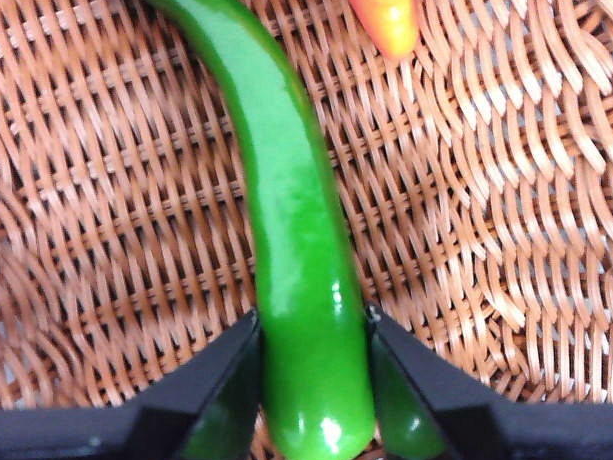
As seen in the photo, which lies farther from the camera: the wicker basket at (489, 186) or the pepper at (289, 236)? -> the wicker basket
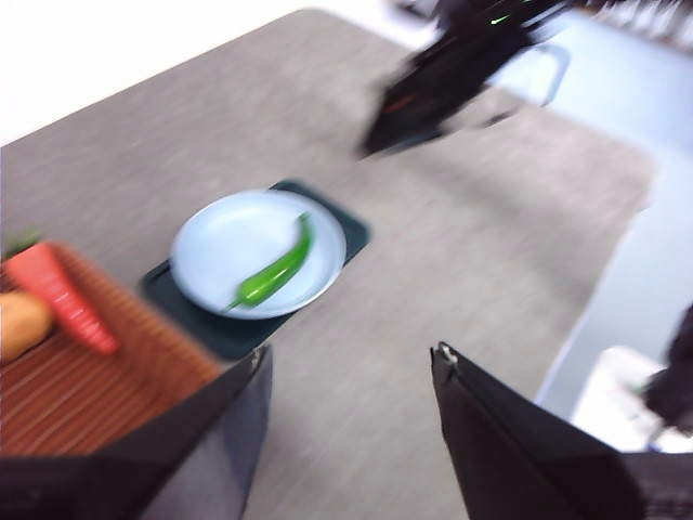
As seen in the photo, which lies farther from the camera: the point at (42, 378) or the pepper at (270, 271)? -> the pepper at (270, 271)
